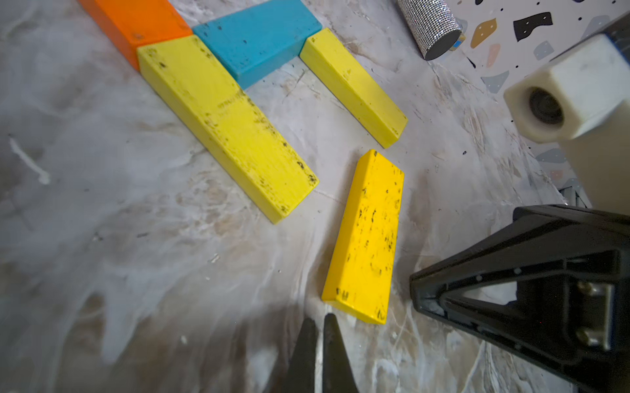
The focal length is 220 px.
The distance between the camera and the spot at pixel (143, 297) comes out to 8 centimetres.
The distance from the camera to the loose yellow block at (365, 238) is 11 centimetres.
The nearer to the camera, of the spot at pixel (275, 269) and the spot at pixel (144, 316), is the spot at pixel (144, 316).
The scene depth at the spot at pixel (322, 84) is 16 centimetres.
